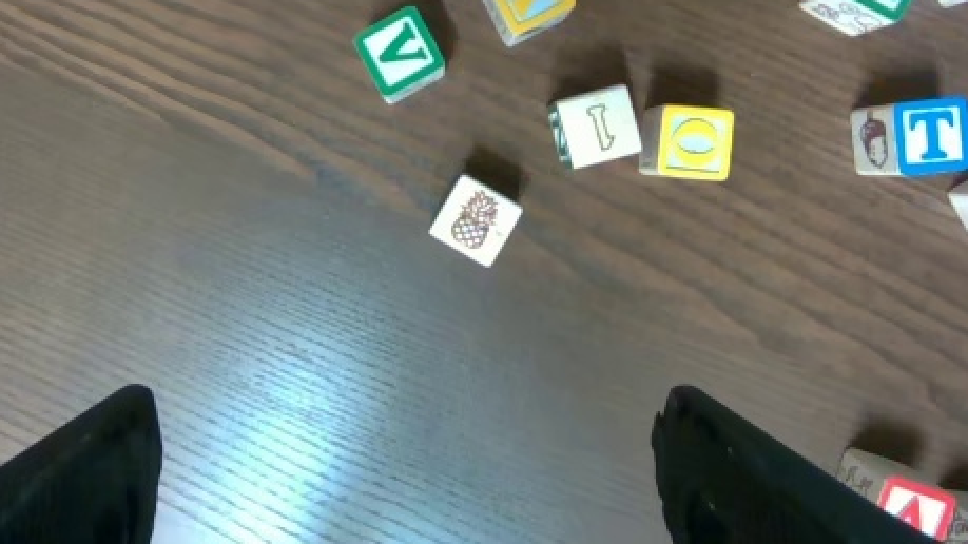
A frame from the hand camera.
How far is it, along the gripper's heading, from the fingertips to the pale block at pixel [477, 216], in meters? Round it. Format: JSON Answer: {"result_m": 0.19}
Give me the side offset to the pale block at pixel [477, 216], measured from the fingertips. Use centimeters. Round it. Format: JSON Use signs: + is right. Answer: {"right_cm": 3}
